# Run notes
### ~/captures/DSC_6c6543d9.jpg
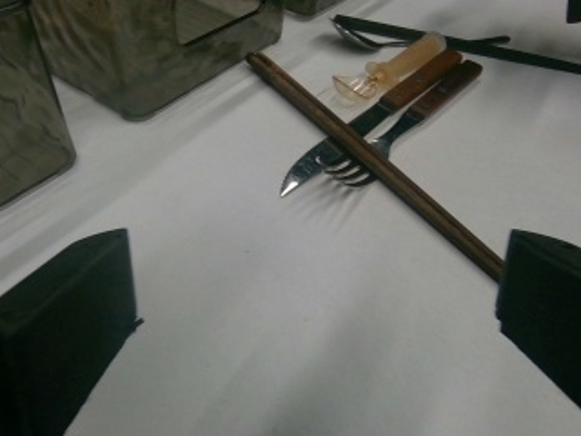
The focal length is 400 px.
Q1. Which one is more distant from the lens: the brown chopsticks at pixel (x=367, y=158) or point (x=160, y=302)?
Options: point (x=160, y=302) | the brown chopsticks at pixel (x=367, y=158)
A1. the brown chopsticks at pixel (x=367, y=158)

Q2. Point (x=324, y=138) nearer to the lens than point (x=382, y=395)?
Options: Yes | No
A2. No

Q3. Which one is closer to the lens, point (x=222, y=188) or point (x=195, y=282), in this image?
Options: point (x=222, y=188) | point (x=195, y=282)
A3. point (x=195, y=282)

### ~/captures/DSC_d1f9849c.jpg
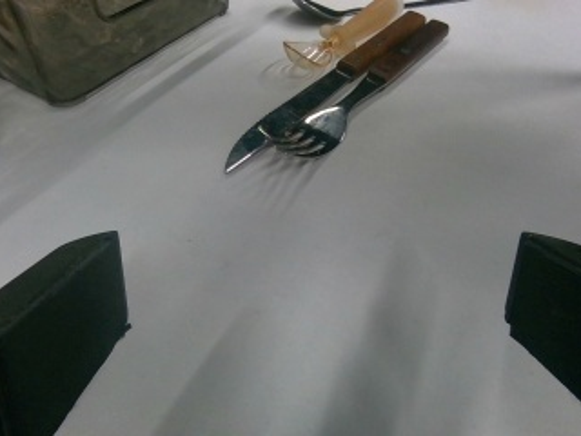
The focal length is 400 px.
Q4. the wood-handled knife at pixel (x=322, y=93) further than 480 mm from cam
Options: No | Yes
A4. No

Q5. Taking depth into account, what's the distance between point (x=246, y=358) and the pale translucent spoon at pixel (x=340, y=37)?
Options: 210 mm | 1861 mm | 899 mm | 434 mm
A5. 210 mm

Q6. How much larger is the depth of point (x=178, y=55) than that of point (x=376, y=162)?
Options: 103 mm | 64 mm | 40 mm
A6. 40 mm

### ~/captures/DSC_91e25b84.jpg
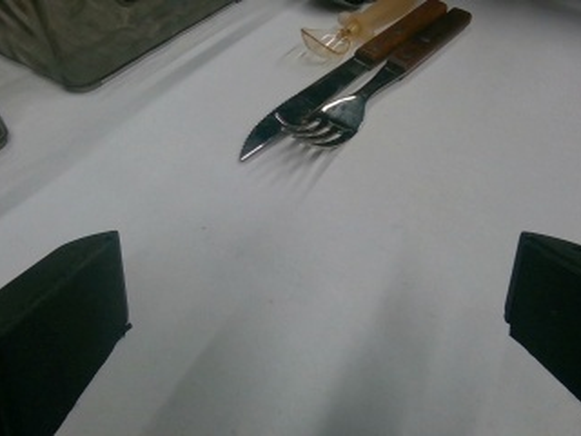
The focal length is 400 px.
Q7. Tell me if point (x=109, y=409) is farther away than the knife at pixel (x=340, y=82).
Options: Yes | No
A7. No

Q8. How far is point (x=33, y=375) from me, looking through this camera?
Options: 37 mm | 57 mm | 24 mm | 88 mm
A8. 57 mm

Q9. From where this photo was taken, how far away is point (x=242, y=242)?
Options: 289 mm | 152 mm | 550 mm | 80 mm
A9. 152 mm

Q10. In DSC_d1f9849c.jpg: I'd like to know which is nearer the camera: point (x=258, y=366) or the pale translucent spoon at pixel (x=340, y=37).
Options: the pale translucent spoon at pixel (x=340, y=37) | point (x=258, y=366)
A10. point (x=258, y=366)

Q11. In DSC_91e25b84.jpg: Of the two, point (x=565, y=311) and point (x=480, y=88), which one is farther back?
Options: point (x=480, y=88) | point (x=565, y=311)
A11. point (x=480, y=88)

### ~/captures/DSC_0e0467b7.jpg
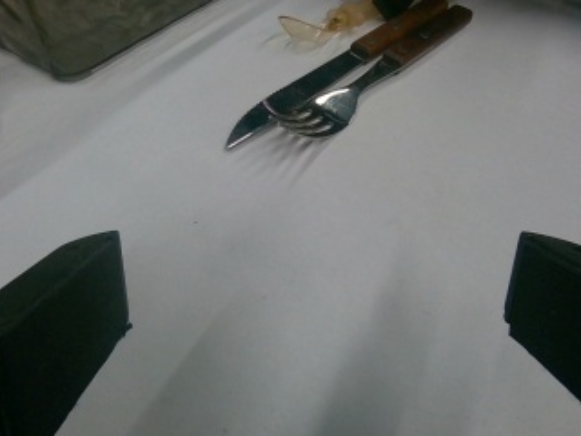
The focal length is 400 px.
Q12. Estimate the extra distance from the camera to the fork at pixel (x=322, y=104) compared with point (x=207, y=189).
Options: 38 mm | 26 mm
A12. 38 mm

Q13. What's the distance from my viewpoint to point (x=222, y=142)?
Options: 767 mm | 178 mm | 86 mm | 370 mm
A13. 178 mm

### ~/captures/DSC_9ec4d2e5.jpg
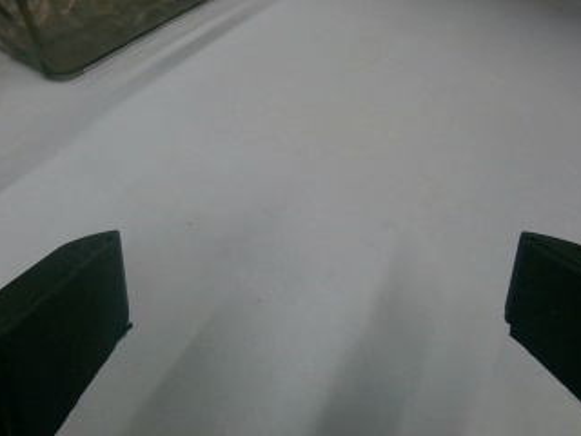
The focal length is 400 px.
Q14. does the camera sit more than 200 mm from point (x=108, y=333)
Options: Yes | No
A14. No

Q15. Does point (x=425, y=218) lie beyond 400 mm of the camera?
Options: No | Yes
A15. No

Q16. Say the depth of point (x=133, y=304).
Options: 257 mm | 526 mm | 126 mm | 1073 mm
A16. 126 mm

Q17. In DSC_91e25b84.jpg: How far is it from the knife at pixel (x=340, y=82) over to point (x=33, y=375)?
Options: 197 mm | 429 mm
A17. 197 mm

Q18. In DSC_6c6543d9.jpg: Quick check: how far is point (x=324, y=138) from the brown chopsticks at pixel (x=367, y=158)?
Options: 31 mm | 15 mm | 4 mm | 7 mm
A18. 31 mm

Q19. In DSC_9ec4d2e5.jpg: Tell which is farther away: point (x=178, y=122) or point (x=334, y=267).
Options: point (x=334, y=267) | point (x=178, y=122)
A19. point (x=178, y=122)

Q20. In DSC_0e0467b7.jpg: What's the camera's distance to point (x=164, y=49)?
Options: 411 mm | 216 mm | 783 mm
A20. 216 mm

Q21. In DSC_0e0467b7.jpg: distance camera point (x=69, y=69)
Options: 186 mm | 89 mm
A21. 186 mm

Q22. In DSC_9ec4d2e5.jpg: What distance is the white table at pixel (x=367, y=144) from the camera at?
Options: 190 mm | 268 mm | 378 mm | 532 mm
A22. 190 mm

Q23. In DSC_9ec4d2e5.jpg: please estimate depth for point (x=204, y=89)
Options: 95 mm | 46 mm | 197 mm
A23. 197 mm

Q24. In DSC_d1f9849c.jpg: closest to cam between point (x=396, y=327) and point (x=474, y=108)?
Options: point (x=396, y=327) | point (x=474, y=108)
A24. point (x=396, y=327)

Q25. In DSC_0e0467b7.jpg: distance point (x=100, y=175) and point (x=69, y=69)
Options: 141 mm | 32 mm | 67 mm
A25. 67 mm

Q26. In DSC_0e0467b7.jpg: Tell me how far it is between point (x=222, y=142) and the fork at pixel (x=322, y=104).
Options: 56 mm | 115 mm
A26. 56 mm

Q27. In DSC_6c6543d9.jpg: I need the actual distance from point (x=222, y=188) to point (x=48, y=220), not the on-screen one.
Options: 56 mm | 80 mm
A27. 80 mm

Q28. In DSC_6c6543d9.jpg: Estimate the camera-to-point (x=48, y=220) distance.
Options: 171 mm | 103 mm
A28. 171 mm

